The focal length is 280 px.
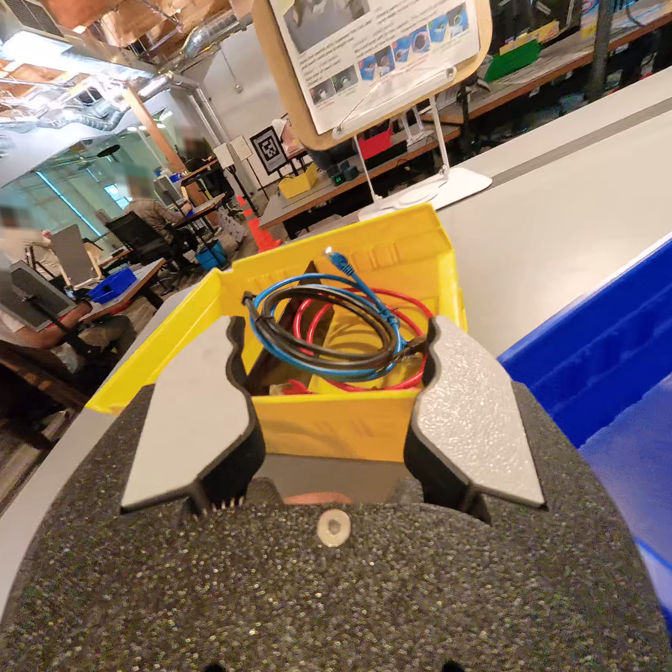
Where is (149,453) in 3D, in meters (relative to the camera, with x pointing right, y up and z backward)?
(-0.043, -0.027, -0.066)

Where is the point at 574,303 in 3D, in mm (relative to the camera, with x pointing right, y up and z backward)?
(108, 15, -128)

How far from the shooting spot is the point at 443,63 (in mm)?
452

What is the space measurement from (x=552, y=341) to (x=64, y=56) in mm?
5541

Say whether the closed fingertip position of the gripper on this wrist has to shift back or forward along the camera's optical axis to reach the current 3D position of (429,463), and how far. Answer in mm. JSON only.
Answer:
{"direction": "back", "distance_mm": 75}

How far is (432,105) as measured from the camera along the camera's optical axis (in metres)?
0.500

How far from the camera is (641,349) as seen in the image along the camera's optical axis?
15.3 centimetres

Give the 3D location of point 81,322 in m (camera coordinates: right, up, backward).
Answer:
(-1.639, 0.087, -1.814)

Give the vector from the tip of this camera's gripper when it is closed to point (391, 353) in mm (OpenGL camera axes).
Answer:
(42, -23, -70)

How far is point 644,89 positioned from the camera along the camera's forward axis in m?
0.497

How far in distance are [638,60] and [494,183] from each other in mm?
2061

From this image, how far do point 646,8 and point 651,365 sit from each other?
2.628 metres

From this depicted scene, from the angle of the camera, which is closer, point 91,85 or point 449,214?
point 449,214

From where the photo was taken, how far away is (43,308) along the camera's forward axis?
58.72 inches

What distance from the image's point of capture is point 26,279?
144.7 centimetres

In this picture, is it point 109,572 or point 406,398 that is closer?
point 109,572

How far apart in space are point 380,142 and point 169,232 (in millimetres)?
3148

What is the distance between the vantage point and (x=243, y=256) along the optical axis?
391.5 cm

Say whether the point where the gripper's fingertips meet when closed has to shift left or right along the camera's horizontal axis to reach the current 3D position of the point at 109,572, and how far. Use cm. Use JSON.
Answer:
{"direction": "left", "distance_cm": 3.7}

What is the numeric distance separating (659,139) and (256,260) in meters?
0.546

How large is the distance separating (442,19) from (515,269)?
0.432 metres

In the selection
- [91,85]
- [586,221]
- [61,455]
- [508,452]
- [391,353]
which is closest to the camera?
[508,452]

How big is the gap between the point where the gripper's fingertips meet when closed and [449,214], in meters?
0.405

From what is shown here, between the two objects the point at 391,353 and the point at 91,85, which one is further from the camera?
the point at 91,85

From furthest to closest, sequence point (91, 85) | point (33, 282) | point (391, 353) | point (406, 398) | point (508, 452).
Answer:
point (91, 85)
point (33, 282)
point (391, 353)
point (406, 398)
point (508, 452)

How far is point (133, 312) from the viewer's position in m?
4.136

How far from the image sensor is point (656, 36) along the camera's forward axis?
1.432m
